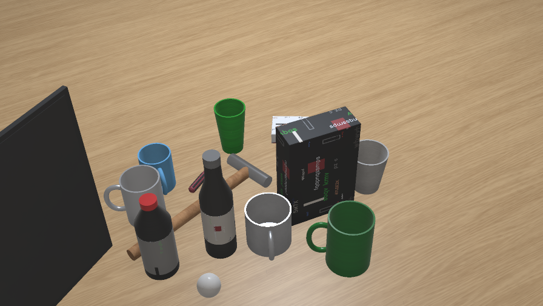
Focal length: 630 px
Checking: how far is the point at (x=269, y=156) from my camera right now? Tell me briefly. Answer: Around 1.39 m.
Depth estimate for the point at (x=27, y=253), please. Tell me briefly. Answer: Around 0.89 m.
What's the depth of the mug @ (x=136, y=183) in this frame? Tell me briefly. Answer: 1.24 m or so.
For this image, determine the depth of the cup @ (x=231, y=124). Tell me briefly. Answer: About 1.33 m from the camera.
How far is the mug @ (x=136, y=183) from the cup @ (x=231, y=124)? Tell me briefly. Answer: About 0.23 m apart.
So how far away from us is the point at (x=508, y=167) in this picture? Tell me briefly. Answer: Close to 1.34 m.
